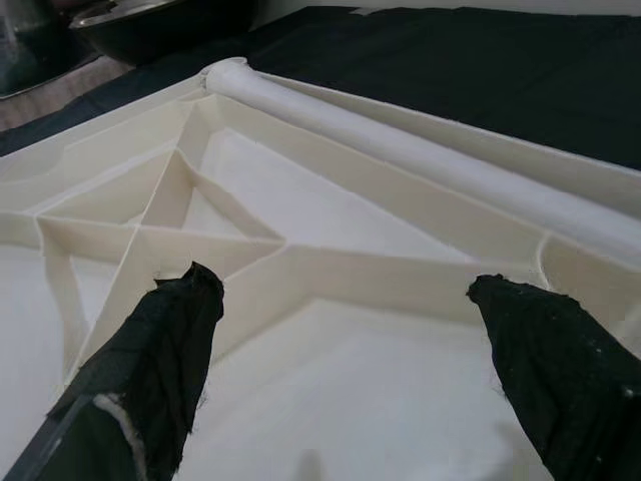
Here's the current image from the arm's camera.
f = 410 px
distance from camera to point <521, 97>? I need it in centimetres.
30.1 cm
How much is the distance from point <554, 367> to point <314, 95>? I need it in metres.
0.290 m
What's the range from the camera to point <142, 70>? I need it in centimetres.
65.8 cm
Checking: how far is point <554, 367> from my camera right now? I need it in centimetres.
7.1 cm
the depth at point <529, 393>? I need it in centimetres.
7.8 cm
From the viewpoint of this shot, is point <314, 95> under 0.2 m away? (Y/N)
N
